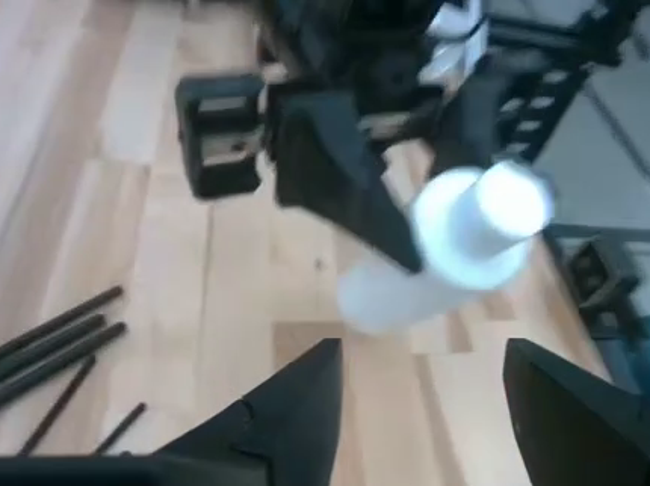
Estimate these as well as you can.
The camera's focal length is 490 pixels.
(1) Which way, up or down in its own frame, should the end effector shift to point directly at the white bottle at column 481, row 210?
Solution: up
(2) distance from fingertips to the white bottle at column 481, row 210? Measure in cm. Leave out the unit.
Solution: 7.1
